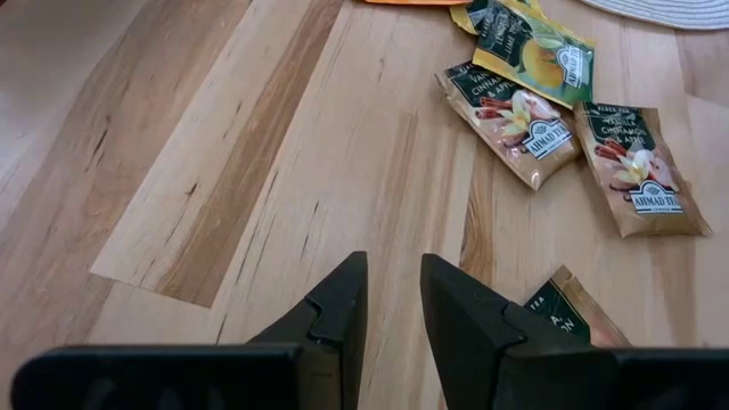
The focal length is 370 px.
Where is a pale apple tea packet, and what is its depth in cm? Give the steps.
Location: (525, 125)
Edges: (467, 63), (562, 164)
Size in pixels = sqrt((562 - 467)**2 + (164 - 63)**2) = 139 px
Physical size ~ 7.2 cm
Distance from the camera = focal length * physical size / size in pixels = 370 * 7.2 / 139 = 19.2 cm
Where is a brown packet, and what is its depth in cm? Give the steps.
Location: (654, 208)
Edges: (608, 104), (666, 233)
Size in pixels = sqrt((666 - 608)**2 + (233 - 104)**2) = 141 px
Physical size ~ 7.5 cm
Distance from the camera = focal length * physical size / size in pixels = 370 * 7.5 / 141 = 19.7 cm
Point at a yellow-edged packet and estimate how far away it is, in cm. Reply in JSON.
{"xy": [469, 21], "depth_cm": 21.2}
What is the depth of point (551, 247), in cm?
16.7
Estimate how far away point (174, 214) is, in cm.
14.1
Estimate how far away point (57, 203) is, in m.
0.134
